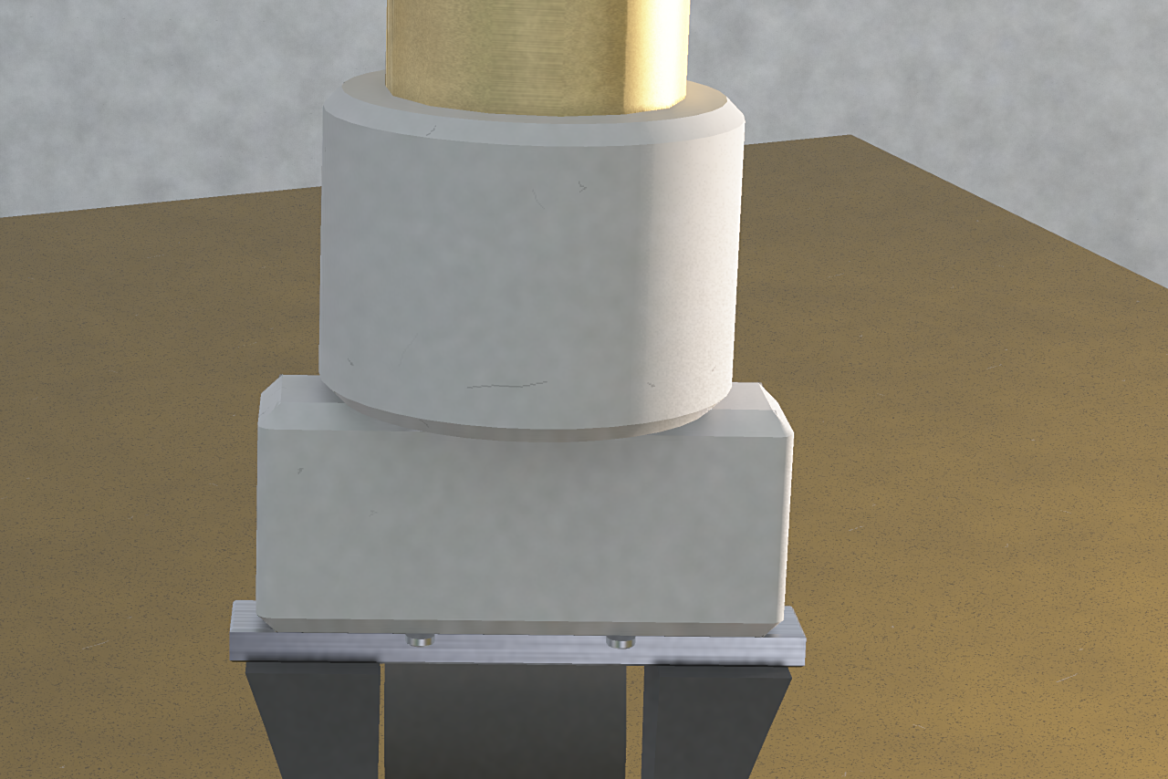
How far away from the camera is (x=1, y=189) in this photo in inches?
158.19

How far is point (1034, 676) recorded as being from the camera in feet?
4.053

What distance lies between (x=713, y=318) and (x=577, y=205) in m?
0.035

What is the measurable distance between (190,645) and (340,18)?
108.03 inches

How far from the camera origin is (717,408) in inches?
19.98

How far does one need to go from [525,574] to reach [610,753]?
373mm

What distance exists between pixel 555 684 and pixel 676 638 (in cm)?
35.7

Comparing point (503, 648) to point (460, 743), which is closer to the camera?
point (503, 648)

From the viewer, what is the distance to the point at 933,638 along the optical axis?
4.169 ft

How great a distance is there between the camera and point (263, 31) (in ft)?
12.921

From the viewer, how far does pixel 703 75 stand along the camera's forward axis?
394.0 cm

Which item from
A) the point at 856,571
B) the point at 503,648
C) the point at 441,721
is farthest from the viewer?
the point at 856,571

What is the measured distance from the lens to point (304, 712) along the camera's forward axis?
0.512 meters

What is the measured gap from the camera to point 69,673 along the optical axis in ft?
4.020

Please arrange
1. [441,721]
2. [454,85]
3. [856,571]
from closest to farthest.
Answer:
[454,85]
[441,721]
[856,571]

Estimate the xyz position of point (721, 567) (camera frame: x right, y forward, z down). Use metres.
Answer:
(0.023, 0.510, 0.030)

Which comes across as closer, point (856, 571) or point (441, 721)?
point (441, 721)

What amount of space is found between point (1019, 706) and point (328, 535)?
0.743 m

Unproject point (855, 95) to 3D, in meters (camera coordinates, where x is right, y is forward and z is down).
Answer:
(0.352, 3.943, -0.382)

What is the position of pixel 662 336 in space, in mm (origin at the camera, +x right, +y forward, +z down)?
(13, 483, -8)

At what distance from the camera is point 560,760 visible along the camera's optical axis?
87.4 centimetres

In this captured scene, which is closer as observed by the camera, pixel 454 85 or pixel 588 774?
pixel 454 85

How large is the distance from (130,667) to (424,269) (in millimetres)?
783
